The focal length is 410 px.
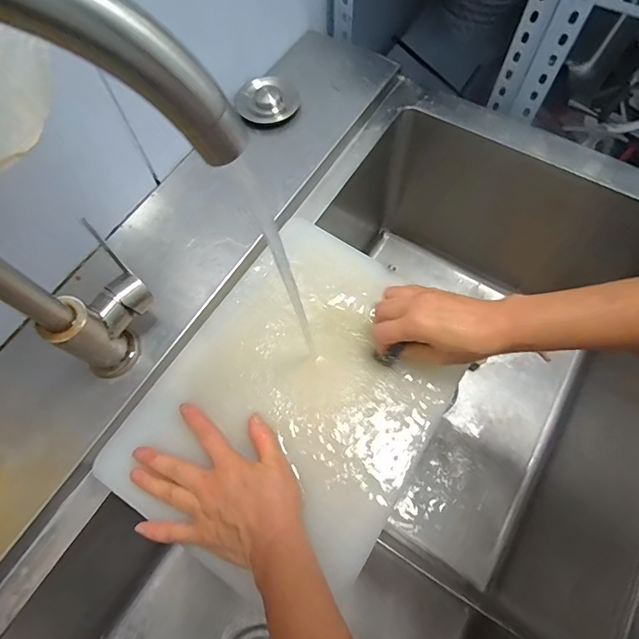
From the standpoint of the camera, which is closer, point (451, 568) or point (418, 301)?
point (418, 301)

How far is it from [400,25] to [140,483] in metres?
0.989

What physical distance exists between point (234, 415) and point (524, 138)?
0.519 meters

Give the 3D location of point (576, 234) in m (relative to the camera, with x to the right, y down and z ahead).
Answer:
(0.387, -0.128, 0.621)

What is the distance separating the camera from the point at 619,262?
61.7 centimetres

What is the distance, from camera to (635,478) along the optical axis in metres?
0.686

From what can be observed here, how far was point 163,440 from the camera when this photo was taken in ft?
1.355

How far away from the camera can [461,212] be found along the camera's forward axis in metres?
0.723

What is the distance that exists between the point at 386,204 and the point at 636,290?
53.4 cm

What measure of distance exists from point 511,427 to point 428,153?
1.592ft

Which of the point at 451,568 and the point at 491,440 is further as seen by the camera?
the point at 491,440

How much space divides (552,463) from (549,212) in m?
0.429

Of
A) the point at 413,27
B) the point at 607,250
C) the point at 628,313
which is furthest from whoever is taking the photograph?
the point at 413,27

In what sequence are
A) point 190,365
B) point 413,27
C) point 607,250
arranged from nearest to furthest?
point 190,365
point 607,250
point 413,27

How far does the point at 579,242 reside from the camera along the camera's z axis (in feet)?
2.068

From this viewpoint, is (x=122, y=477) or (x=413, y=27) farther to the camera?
(x=413, y=27)

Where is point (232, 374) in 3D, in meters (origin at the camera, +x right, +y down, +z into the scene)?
(-0.094, 0.059, 0.444)

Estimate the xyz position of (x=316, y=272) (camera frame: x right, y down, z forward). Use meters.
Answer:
(-0.004, -0.056, 0.491)

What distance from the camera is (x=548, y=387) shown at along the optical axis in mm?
728

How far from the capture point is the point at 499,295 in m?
0.786

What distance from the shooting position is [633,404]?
696mm

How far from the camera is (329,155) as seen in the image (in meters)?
0.554

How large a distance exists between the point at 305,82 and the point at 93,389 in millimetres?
489
